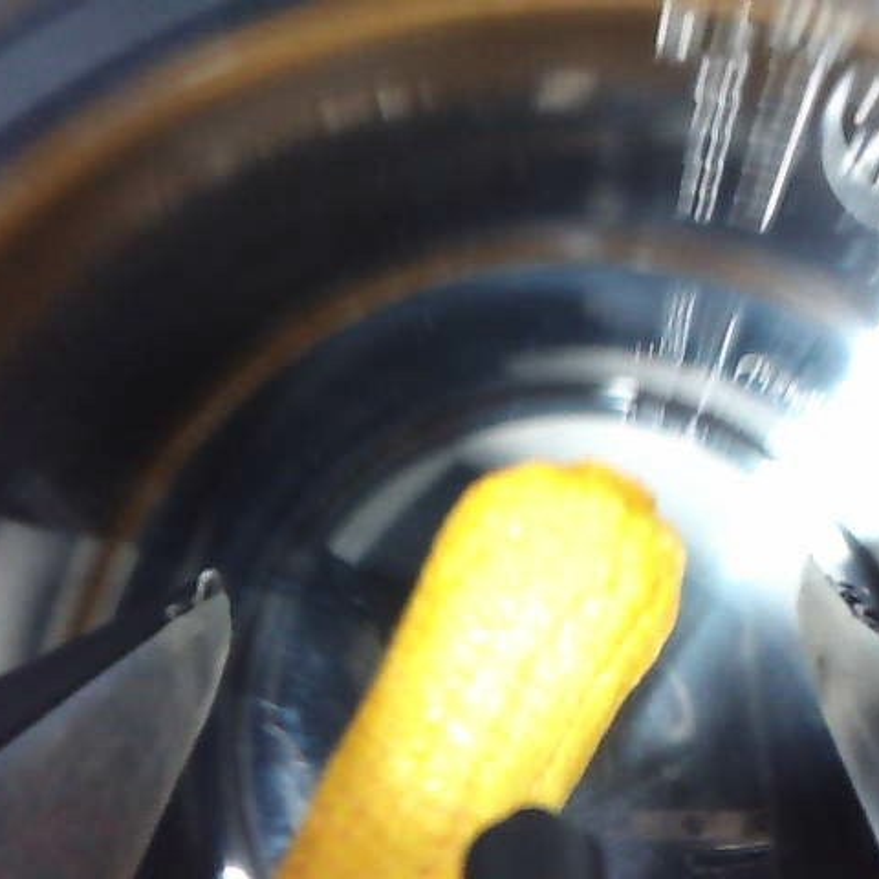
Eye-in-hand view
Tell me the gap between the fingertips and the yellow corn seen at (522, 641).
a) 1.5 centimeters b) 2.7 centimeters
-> a
